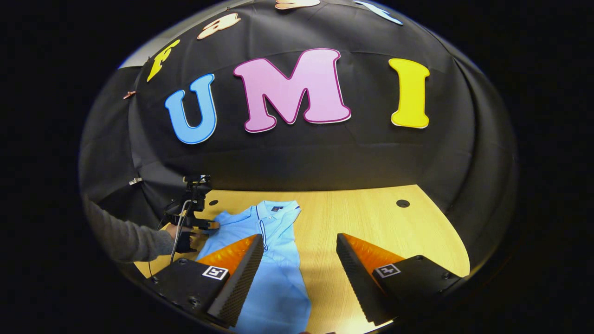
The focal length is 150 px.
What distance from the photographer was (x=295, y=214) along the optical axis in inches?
18.81

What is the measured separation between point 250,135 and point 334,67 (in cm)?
39.1

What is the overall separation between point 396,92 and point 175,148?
996 mm

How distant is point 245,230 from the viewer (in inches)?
16.81

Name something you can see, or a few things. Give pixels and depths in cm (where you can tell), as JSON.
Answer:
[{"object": "grey sleeve", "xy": [125, 236]}, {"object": "shirt", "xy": [278, 278], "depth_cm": 24.6}]

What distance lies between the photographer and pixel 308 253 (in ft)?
1.032

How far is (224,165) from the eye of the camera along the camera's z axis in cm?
59.8

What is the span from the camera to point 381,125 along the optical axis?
41.2cm

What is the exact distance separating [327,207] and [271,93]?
467 mm

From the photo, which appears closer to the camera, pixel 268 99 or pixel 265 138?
pixel 268 99

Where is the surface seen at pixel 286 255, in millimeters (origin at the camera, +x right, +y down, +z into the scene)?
(-28, 233, 306)

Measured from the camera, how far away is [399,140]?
422mm

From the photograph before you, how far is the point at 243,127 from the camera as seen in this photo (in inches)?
19.14

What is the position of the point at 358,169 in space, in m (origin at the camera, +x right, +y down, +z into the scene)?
(0.223, -0.009, 0.516)

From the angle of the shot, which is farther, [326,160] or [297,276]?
[326,160]

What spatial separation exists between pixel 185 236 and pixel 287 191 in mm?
454

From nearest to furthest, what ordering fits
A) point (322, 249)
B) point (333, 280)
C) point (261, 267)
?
point (333, 280), point (261, 267), point (322, 249)

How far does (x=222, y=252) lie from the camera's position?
95 millimetres
